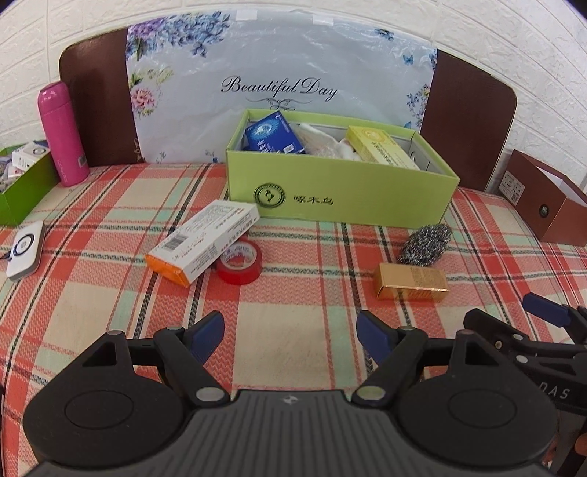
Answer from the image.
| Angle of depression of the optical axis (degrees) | 44 deg |
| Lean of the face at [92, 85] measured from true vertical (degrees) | 5 deg |
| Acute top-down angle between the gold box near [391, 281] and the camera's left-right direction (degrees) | 3 deg |
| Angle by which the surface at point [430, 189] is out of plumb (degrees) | 1 deg |
